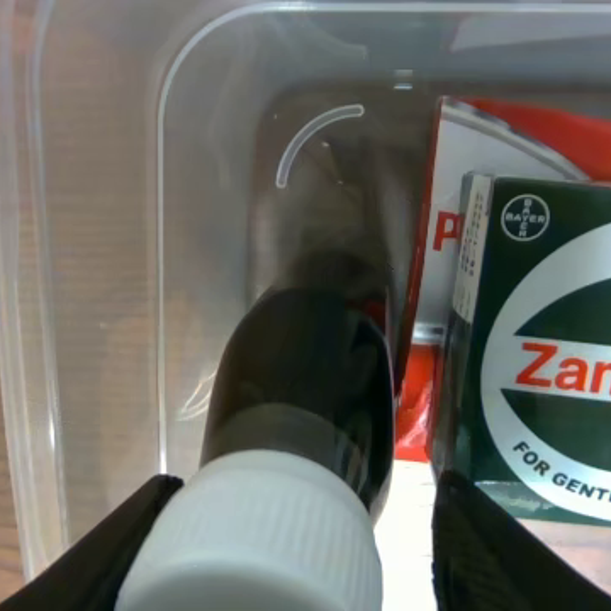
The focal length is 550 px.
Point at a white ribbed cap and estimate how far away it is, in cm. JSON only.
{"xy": [258, 543], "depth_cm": 5.9}
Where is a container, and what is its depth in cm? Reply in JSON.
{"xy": [175, 107], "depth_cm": 15.5}
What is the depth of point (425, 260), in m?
0.12
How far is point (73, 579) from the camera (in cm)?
6.0
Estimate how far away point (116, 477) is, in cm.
19.1
